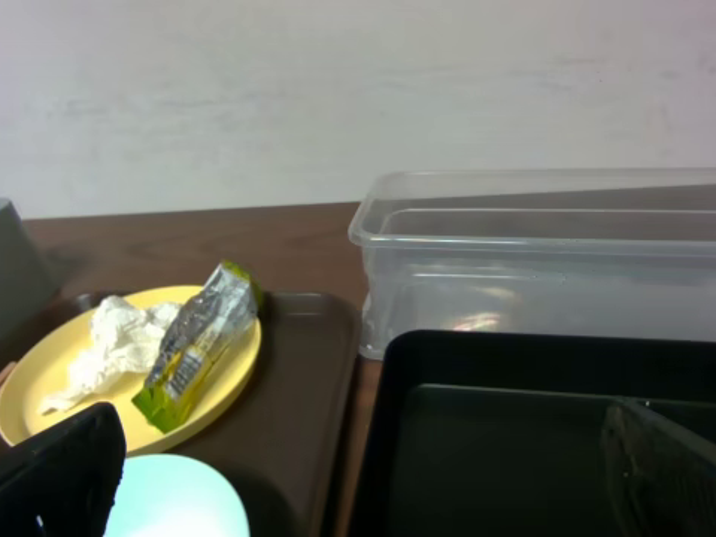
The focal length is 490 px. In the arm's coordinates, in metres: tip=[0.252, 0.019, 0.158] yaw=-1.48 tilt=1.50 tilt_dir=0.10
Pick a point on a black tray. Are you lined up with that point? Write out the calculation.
Black tray: at (519, 433)
Spot straight below the gripper: below the image
Gap right in the image: about 0.082 m
Gap up in the image: about 0.141 m
Image right, in the arm's axes = (cos(yaw), sin(yaw)) = (cos(-1.48), sin(-1.48)) = (0.091, -0.996)
Image up, in the arm's axes = (-sin(yaw), cos(yaw)) = (0.996, 0.091)
Move = gap right * image right + gap up * image up = 0.082 * (0.091, -0.996) + 0.141 * (0.996, 0.091) = (0.148, -0.069) m
New position = tip + move = (0.252, 0.019) + (0.148, -0.069) = (0.400, -0.050) m
Distance to move = sqrt(0.148^2 + (-0.069)^2) = 0.163 m
Lined up (within 0.02 m)? 0.163 >= 0.02, so no
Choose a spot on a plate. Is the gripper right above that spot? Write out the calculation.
Plate: at (42, 403)
Spot straight below the gripper: below the image
Gap right in the image: about -0.237 m
Gap up in the image: about 0.182 m
Image right, in the arm's axes = (cos(yaw), sin(yaw)) = (cos(-1.48), sin(-1.48)) = (0.091, -0.996)
Image up, in the arm's axes = (-sin(yaw), cos(yaw)) = (0.996, 0.091)
Move = gap right * image right + gap up * image up = -0.237 * (0.091, -0.996) + 0.182 * (0.996, 0.091) = (0.160, 0.253) m
New position = tip + move = (0.252, 0.019) + (0.160, 0.253) = (0.412, 0.272) m
Distance to move = sqrt(0.160^2 + 0.253^2) = 0.299 m
Lined up (within 0.02 m)? 0.299 >= 0.02, so no
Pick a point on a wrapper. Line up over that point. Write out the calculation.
Wrapper: at (197, 346)
Spot straight below the gripper: below the image
Gap right in the image: about -0.120 m
Gap up in the image: about 0.194 m
Image right, in the arm's axes = (cos(yaw), sin(yaw)) = (cos(-1.48), sin(-1.48)) = (0.091, -0.996)
Image up, in the arm's axes = (-sin(yaw), cos(yaw)) = (0.996, 0.091)
Move = gap right * image right + gap up * image up = -0.120 * (0.091, -0.996) + 0.194 * (0.996, 0.091) = (0.182, 0.137) m
New position = tip + move = (0.252, 0.019) + (0.182, 0.137) = (0.434, 0.156) m
Distance to move = sqrt(0.182^2 + 0.137^2) = 0.228 m
Lined up before the move (within 0.02 m)? 0.228 >= 0.02, so no
